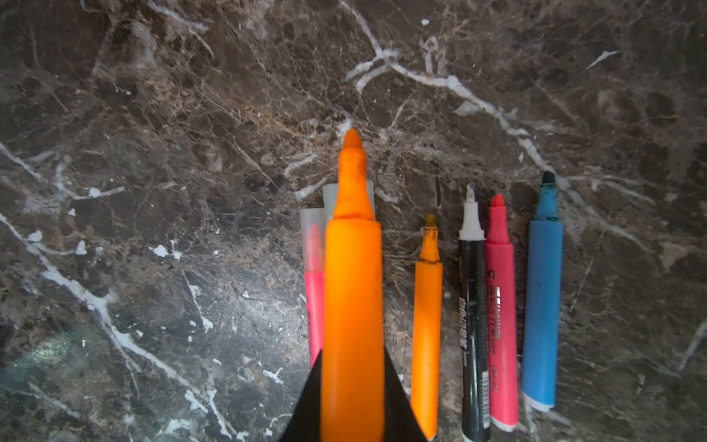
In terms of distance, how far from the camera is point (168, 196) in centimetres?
17.0

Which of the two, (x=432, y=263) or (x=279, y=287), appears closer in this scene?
(x=432, y=263)

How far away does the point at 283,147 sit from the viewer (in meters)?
0.161

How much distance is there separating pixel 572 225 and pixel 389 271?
0.109 m

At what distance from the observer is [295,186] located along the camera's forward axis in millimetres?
160

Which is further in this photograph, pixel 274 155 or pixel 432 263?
pixel 274 155

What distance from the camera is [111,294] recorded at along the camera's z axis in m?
0.176

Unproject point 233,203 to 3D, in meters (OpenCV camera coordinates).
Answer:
(-0.079, -0.010, 0.165)

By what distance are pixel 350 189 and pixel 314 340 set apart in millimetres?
109

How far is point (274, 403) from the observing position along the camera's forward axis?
165 mm

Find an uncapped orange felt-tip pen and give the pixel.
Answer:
(352, 268)

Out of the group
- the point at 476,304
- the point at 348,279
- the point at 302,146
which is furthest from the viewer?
the point at 302,146

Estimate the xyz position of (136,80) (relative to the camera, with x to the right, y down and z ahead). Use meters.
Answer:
(-0.149, -0.090, 0.170)

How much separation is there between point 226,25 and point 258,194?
0.106 metres

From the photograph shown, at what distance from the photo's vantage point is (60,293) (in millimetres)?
181

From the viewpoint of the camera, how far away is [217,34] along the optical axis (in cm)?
16.4

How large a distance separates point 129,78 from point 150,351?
0.178m

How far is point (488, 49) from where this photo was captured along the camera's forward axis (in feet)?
0.480
